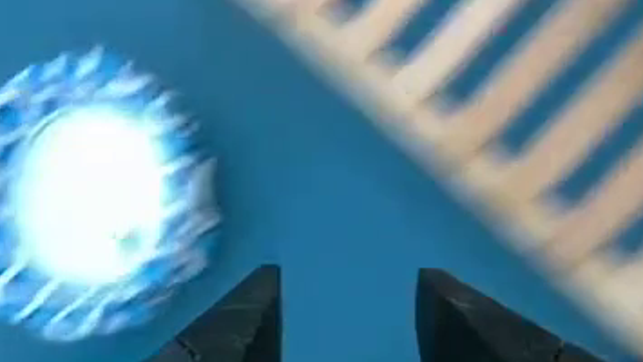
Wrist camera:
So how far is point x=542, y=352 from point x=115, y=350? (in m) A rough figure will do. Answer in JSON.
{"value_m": 0.41}
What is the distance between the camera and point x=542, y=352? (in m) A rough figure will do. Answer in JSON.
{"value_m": 0.07}
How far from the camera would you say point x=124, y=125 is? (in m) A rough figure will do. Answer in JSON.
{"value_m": 0.36}
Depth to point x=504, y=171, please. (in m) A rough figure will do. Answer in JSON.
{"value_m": 0.22}
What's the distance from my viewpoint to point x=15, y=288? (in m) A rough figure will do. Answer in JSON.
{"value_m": 0.38}
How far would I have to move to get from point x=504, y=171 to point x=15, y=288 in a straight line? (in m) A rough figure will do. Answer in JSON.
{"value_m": 0.32}
